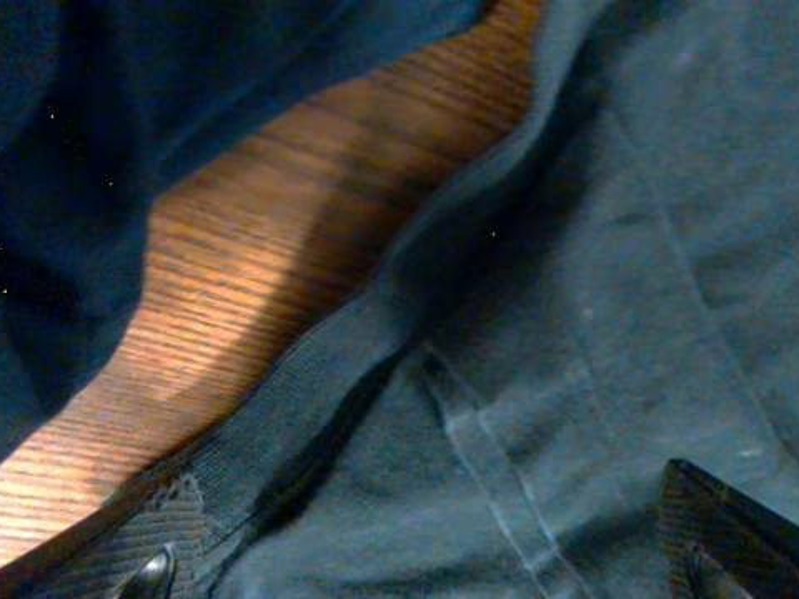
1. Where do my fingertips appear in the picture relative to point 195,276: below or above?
below
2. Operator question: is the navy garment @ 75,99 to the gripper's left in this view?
yes
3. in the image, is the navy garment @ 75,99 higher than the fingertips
yes
